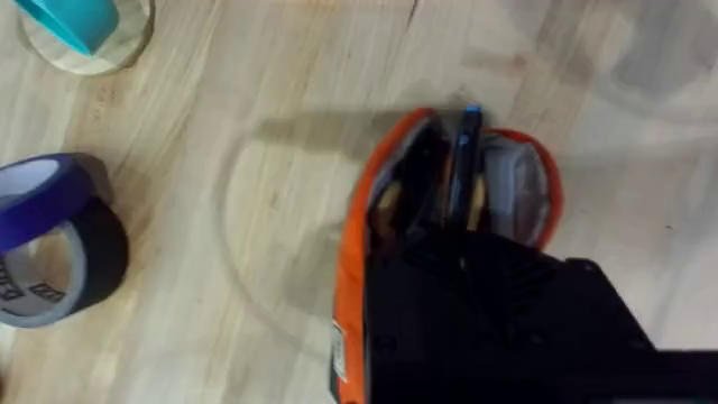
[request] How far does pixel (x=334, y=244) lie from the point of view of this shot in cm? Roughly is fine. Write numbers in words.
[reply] thirty-one centimetres
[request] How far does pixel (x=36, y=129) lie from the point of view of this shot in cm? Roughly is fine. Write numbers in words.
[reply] thirty-two centimetres
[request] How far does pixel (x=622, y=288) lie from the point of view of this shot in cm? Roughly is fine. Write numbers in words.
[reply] thirty centimetres
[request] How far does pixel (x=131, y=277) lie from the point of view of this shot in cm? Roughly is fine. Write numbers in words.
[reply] thirty-three centimetres
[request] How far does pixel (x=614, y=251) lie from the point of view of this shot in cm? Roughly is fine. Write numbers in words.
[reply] thirty centimetres
